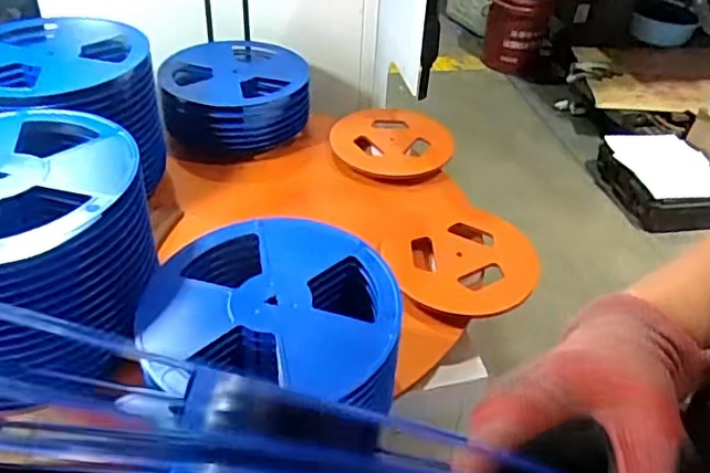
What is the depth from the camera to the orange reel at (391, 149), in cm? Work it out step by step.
Edges: (328, 143), (454, 143)
Actual size across the line of sight ≈ 28.6 cm
Size in pixels = 454 − 328 = 126 px
Focal length ≈ 640 px
Distance = focal length × actual size / size in pixels = 640 × 28.6 / 126 = 145.3 cm
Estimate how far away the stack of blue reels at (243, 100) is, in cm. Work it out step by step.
Edges: (160, 100), (310, 100)
Actual size across the line of sight ≈ 34.4 cm
Size in pixels = 310 − 160 = 150 px
Distance = focal length × actual size / size in pixels = 640 × 34.4 / 150 = 146.8 cm
